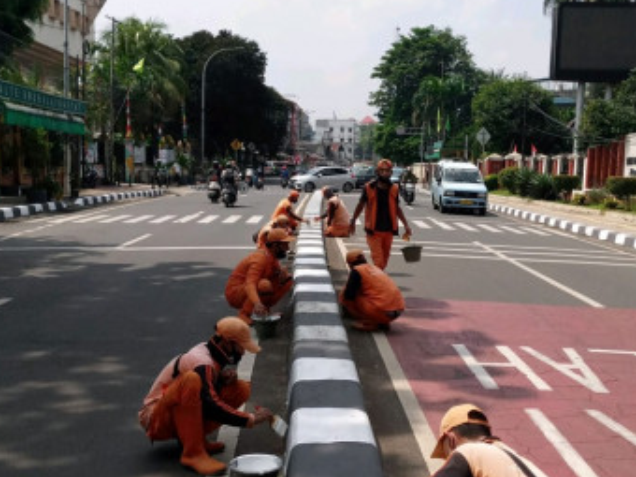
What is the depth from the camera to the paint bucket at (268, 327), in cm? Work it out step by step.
Edges: (251, 324), (279, 324)
Physical span parallel to the image plane ≈ 26.0 cm
Span in pixels = 279 - 251 = 28 px
Focal length ≈ 710 px
Distance from the camera = focal length × physical span / span in pixels = 710 × 26.0 / 28 = 659.3 cm
